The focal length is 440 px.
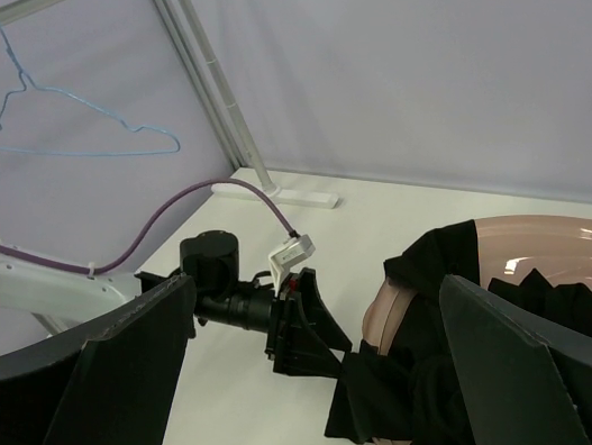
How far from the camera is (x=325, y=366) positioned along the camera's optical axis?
52.0cm

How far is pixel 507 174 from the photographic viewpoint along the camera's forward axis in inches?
32.23

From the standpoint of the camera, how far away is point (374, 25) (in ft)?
2.51

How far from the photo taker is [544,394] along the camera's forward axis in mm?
78

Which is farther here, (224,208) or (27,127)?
(224,208)

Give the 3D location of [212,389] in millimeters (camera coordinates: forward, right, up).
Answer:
(703, -132, -266)

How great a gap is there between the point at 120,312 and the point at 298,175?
1005mm

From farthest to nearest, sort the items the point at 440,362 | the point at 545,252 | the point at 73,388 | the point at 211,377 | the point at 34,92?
the point at 34,92
the point at 211,377
the point at 545,252
the point at 440,362
the point at 73,388

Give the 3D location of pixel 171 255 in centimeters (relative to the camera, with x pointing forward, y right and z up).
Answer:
(101.9, -28.3, -7.6)

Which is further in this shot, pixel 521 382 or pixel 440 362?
pixel 440 362

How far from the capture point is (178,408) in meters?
0.70

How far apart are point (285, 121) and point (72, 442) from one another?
1.01 m

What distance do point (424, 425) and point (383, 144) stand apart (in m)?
0.62

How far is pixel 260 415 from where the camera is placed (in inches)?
25.22

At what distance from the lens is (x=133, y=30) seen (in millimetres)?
966

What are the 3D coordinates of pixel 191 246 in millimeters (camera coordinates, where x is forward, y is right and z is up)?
(523, -122, -28)

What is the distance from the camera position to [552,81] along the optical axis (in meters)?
0.67

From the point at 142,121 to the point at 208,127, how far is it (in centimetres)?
19.5

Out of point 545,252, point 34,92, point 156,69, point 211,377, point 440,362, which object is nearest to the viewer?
point 440,362

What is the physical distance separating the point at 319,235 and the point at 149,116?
1.597 ft

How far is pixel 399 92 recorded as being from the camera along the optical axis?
829 millimetres

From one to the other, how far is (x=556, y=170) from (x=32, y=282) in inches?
31.76

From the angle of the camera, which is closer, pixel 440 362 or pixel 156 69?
pixel 440 362
